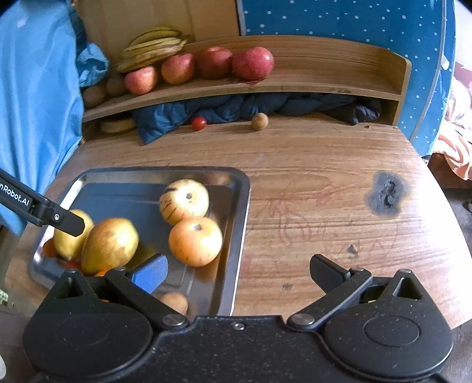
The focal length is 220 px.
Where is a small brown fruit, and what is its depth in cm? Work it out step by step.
Position in the image: (260, 121)
Endpoints: (250, 126), (268, 117)
Apparent size = √((268 − 250)² + (126 − 117)²) = 20 px
True size ≈ 3.1 cm
Depth = focal length × true size / apparent size = 220 × 3.1 / 20 = 34.1 cm
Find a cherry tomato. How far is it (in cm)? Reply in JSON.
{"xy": [198, 123], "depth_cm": 35.3}
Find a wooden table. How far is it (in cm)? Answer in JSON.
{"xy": [324, 165], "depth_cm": 27.6}
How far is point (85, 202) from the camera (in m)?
0.280
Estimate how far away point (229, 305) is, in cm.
16.6
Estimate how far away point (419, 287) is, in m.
0.063
